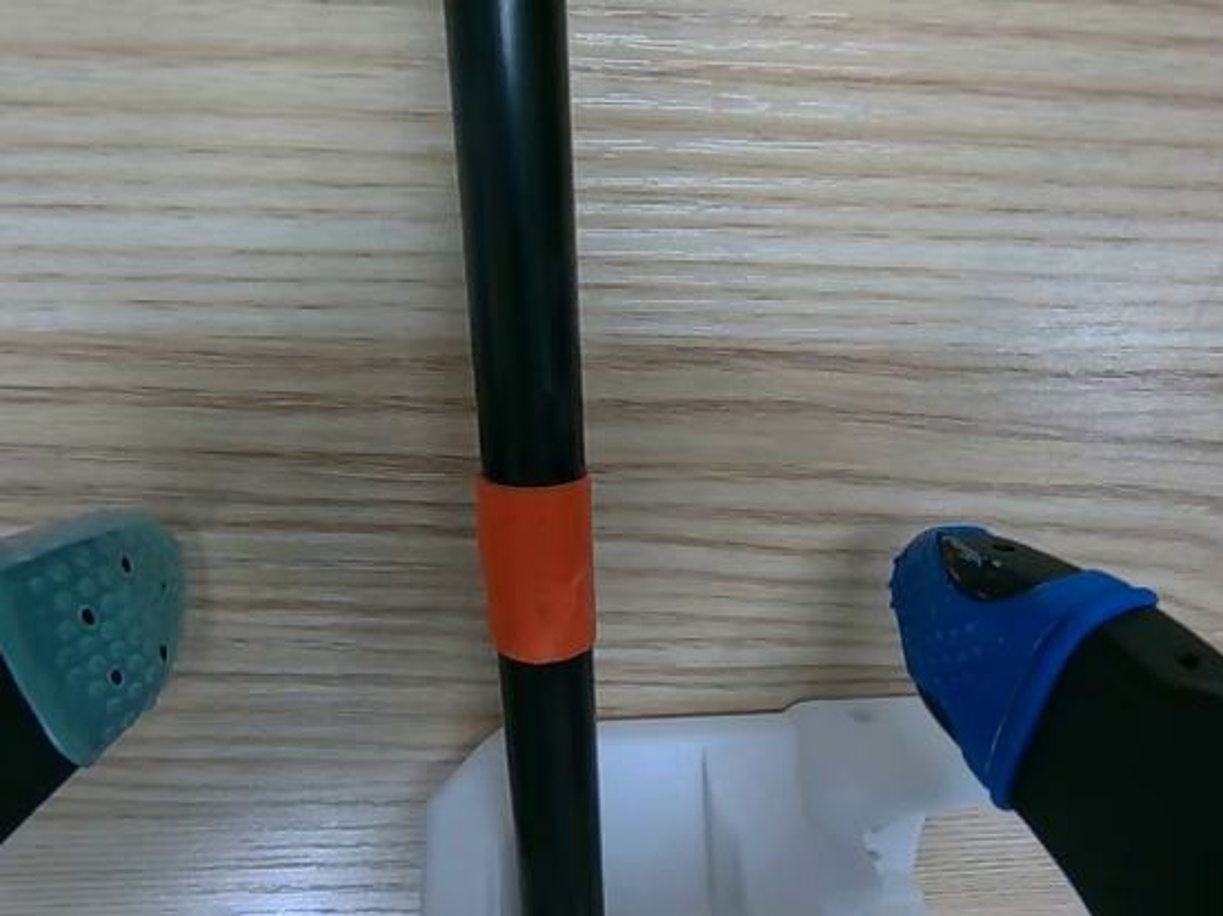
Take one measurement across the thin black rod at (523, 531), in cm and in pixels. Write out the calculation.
Actual size ≈ 1.3 cm
Edges: (478, 534), (589, 527)
Size in the image = √((589 − 478)² + (534 − 527)²) = 111 px
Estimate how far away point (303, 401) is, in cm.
12.0
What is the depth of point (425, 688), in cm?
14.3
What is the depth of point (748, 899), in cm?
12.4
